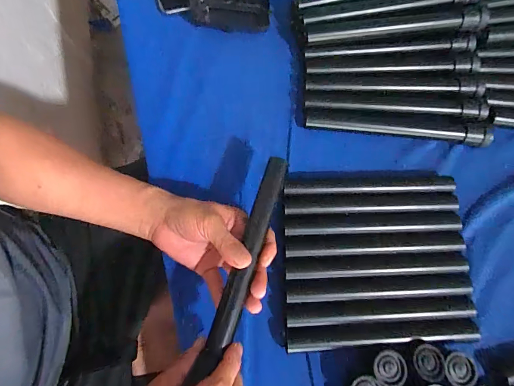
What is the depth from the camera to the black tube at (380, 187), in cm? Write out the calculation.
Edge pixels: (285, 186), (454, 184)
True size parallel to the image plane ~ 22.1 cm
Size in pixels = sqrt((454 - 285)**2 + (186 - 184)**2) = 169 px
Focal length ~ 330 px
Distance from the camera = focal length * true size / size in pixels = 330 * 22.1 / 169 = 43.2 cm
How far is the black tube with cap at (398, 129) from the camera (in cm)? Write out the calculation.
Edge pixels: (304, 117), (493, 136)
True size parallel to the image plane ~ 25.5 cm
Size in pixels = sqrt((493 - 304)**2 + (136 - 117)**2) = 190 px
Distance from the camera = focal length * true size / size in pixels = 330 * 25.5 / 190 = 44.3 cm
